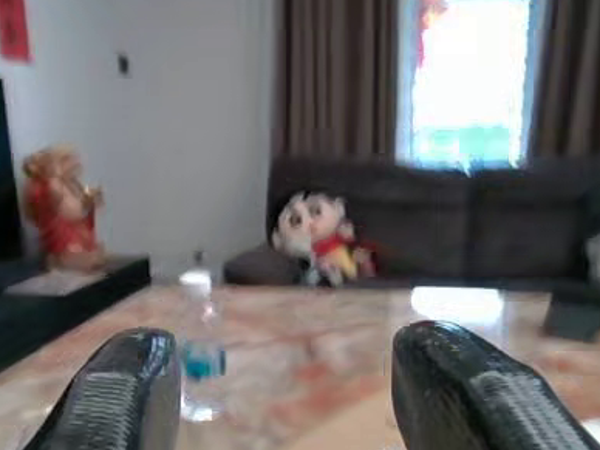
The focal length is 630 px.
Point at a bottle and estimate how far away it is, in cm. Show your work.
Position in the image: (200, 336)
Endpoints: (180, 336), (220, 336)
Size in the image = 220 - 180 = 40 px
Actual size: about 3.7 cm
Distance = focal length * actual size / size in the image = 630 * 3.7 / 40 = 58.3 cm
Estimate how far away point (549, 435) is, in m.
0.063
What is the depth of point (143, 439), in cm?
6.7
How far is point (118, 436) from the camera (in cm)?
6.5
